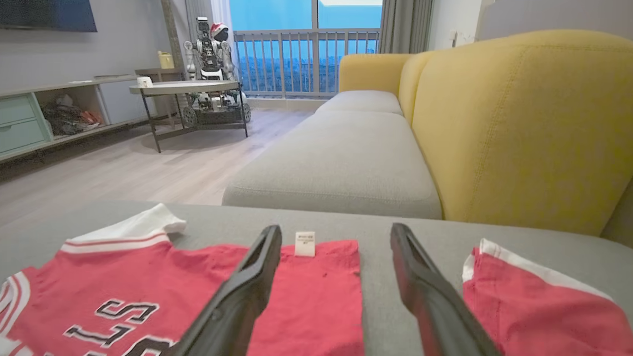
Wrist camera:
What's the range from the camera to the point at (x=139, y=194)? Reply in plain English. Depth: 137.1 centimetres.
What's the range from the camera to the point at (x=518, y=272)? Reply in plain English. Depth: 23.5 centimetres.
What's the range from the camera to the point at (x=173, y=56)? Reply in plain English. Depth: 275.3 centimetres.
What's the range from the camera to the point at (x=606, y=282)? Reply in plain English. Depth: 28.2 centimetres.
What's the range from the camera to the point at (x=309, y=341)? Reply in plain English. Depth: 23.9 centimetres.
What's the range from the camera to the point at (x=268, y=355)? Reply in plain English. Depth: 23.1 centimetres.
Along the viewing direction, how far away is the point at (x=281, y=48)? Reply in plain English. Its depth is about 316.7 centimetres.
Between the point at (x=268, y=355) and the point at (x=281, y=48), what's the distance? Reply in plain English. 338.1 centimetres
